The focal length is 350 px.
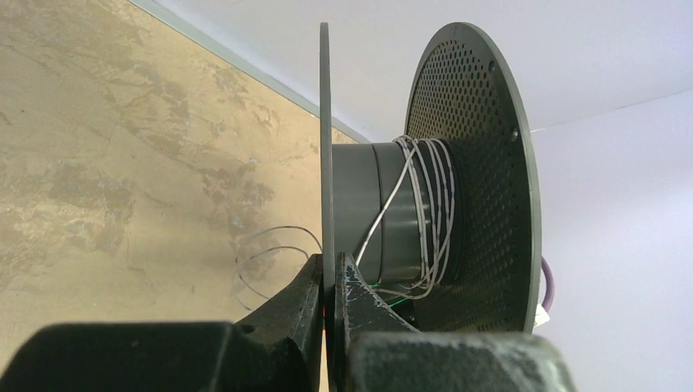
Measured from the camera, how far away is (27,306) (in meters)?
0.293

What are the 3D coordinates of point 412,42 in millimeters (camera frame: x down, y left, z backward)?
(-252, -97, -563)

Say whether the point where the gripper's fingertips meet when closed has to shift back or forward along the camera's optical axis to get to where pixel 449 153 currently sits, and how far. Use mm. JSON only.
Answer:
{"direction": "forward", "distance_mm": 30}

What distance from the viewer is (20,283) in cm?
29.2

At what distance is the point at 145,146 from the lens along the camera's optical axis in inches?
15.72

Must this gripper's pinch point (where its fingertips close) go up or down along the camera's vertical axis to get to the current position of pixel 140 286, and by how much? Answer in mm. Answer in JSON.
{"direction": "down", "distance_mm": 67}

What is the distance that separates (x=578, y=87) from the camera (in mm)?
704

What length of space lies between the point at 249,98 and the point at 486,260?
0.497 metres

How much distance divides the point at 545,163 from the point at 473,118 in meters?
0.804

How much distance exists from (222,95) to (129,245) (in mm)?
247

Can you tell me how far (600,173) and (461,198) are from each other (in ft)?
2.589

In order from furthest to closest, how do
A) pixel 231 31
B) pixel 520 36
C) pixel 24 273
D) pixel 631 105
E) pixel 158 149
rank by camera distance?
pixel 631 105
pixel 520 36
pixel 231 31
pixel 158 149
pixel 24 273

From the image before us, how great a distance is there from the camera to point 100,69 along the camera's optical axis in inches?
14.69

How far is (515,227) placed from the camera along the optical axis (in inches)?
4.97

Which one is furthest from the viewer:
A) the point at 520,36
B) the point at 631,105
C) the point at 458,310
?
the point at 631,105

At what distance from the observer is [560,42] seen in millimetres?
573

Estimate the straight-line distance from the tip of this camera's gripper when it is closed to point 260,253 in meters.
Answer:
0.390

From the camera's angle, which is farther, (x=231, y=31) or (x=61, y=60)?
(x=231, y=31)

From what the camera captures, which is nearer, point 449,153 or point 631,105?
point 449,153

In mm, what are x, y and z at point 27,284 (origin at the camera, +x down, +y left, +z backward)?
(72, 276, -295)

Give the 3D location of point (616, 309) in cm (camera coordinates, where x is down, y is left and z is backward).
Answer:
(22.3, -53.9, -70.6)

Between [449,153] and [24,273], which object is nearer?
[449,153]

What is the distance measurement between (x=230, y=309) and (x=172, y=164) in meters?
0.198

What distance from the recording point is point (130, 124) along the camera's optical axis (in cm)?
39.0

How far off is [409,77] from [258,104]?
28.2 cm

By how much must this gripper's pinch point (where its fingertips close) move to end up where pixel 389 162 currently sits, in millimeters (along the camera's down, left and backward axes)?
(-44, -27, -36)

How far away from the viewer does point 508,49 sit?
58.6 cm
